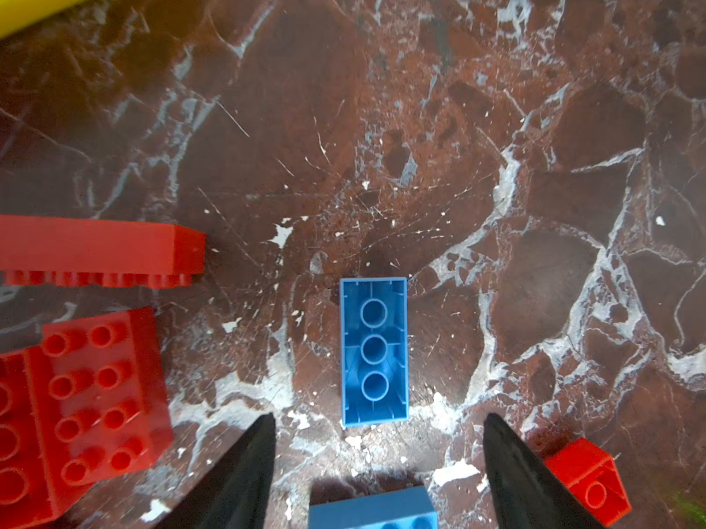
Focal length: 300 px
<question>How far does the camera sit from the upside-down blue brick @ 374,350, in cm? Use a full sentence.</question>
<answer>The range from the camera to the upside-down blue brick @ 374,350 is 14.3 centimetres.</answer>
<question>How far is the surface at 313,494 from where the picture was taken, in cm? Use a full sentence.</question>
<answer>From the viewpoint of this photo, the surface at 313,494 is 15.9 centimetres away.</answer>
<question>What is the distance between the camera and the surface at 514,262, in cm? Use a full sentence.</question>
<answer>The estimated depth of the surface at 514,262 from the camera is 17.1 centimetres.</answer>
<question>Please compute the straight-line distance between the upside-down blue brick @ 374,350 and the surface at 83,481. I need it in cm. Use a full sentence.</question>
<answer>The vector from the upside-down blue brick @ 374,350 to the surface at 83,481 has a length of 12.5 centimetres.</answer>
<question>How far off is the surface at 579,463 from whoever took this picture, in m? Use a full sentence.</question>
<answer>The surface at 579,463 lies at roughly 0.154 metres from the camera.</answer>
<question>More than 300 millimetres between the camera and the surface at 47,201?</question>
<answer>no</answer>
